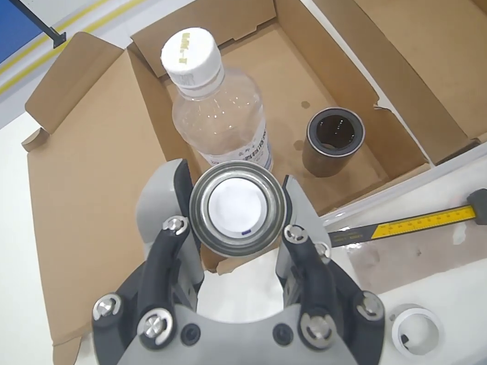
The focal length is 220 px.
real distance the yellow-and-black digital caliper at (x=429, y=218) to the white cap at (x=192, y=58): 266mm
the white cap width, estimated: 28mm
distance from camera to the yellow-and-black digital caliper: 217mm
